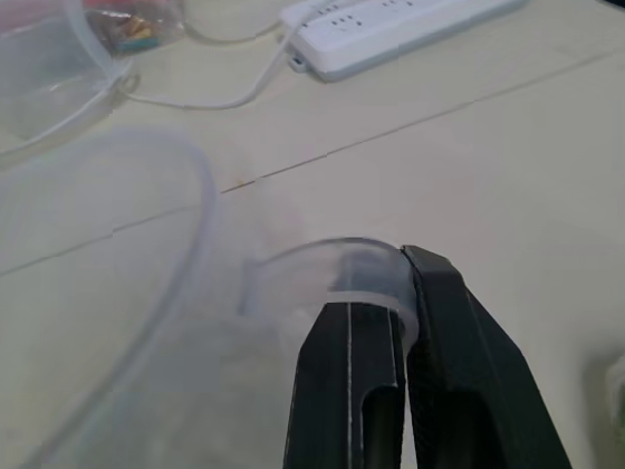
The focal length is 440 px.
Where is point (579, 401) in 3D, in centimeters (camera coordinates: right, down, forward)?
(9.2, 5.8, 14.8)

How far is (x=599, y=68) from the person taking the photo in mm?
267

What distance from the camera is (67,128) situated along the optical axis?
330 mm

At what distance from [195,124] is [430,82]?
0.527 feet

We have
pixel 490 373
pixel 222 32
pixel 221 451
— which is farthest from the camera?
pixel 222 32

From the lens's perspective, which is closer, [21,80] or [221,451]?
[221,451]

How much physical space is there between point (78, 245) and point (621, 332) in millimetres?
261

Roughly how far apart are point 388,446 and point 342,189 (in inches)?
7.25

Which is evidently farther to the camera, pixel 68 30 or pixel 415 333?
pixel 68 30

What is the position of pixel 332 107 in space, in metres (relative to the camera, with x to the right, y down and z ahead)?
(0.013, -0.084, 0.288)

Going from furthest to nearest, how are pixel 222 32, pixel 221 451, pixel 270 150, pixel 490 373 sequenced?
pixel 222 32, pixel 270 150, pixel 221 451, pixel 490 373

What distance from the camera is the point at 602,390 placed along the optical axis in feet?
0.487

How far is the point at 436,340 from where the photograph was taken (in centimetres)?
6.4

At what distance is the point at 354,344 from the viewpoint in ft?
0.214

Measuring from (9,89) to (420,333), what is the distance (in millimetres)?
365

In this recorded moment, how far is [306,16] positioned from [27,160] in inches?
8.89

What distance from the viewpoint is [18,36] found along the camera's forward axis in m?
0.295

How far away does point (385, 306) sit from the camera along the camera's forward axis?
7.1 cm

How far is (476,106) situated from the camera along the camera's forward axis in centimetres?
26.3

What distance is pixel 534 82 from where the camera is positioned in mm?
269

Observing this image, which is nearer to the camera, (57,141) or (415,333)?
(415,333)

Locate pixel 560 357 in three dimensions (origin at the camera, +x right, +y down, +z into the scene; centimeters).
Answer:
(9.1, 4.5, 15.8)

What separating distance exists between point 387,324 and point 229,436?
10.4 cm
